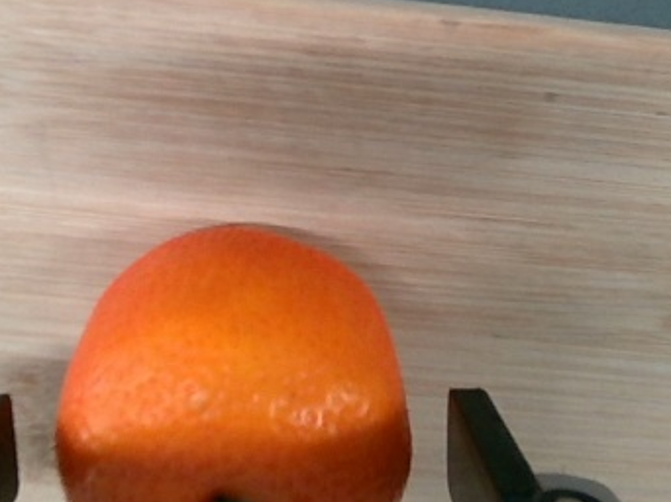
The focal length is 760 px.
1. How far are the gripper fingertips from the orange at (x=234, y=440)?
0.041 metres
